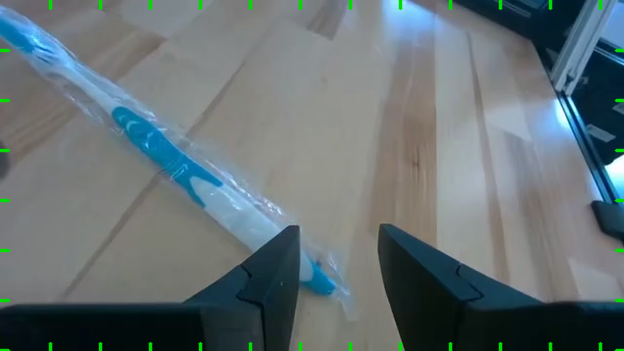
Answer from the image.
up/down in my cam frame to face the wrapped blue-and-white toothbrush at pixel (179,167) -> Up
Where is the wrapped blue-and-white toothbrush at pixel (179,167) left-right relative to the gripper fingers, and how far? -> Left 2.6 inches
